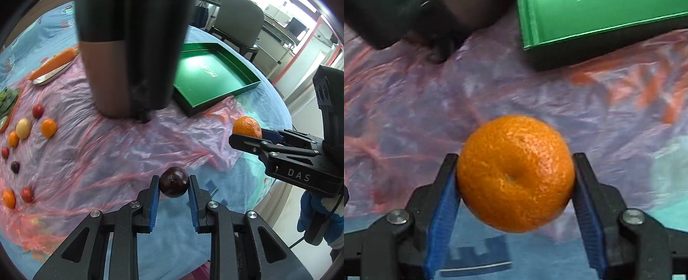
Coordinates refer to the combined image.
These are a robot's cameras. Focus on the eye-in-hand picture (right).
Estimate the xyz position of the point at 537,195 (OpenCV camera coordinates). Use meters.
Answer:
(0.007, 0.019, 0.098)

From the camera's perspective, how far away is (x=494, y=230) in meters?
0.198

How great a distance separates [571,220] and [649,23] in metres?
0.138

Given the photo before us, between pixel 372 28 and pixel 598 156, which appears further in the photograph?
pixel 598 156

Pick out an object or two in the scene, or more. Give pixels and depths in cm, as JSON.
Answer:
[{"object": "green tray", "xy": [667, 21], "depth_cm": 16.9}]

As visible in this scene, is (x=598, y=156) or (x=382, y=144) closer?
(x=598, y=156)

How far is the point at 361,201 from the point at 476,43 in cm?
17.2

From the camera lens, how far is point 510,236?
0.194 meters

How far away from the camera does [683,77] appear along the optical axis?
0.174 meters

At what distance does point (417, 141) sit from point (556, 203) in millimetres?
148

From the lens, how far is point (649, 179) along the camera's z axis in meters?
0.172

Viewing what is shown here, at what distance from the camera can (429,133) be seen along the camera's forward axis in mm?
217

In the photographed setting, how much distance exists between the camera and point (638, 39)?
0.183 metres

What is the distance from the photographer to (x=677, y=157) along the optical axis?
0.556 ft

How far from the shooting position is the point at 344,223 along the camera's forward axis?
232 mm

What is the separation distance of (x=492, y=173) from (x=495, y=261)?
12.0 centimetres

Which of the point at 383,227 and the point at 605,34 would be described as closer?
the point at 383,227

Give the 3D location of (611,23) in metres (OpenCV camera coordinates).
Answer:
(0.076, -0.089, 0.209)
